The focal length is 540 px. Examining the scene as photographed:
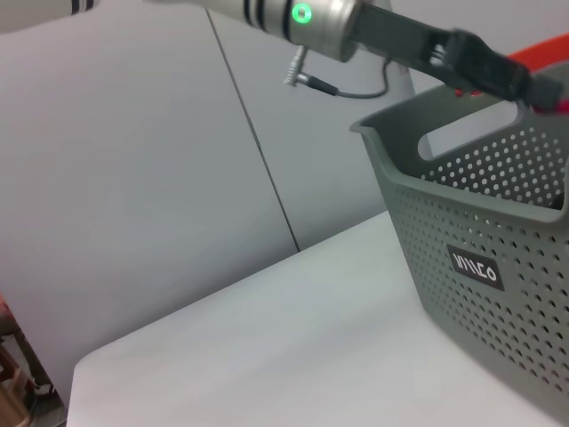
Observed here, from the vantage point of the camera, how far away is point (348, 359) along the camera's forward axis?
0.51 meters

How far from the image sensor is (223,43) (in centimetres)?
78.6

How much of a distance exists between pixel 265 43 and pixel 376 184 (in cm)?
28.7

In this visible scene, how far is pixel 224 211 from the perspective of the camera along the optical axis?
83.3 centimetres

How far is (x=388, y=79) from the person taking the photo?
2.821 feet

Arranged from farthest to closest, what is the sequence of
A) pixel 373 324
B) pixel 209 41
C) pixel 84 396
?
pixel 209 41 → pixel 84 396 → pixel 373 324

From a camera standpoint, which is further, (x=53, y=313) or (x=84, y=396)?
(x=53, y=313)

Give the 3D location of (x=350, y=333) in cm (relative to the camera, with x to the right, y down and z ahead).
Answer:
(6.2, 12.1, 55.4)

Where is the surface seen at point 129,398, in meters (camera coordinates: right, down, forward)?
(-0.180, 0.204, 0.607)

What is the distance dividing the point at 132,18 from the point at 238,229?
0.34 meters

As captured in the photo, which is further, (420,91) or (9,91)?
(420,91)

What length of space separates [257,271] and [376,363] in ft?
1.31

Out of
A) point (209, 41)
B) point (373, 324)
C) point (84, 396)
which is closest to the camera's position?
point (373, 324)

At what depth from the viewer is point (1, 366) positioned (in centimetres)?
298.2

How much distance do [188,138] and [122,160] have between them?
9.9cm

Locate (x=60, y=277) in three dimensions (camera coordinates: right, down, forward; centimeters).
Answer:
(-33.2, 8.9, 78.4)

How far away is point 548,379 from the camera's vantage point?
0.33 m

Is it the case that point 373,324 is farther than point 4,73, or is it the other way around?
point 4,73

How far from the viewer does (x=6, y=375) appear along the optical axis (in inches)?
116.81

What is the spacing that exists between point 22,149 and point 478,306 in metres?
0.63

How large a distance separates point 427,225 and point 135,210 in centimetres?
51.2

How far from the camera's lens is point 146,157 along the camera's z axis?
78.6cm

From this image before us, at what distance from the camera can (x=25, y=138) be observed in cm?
73.8
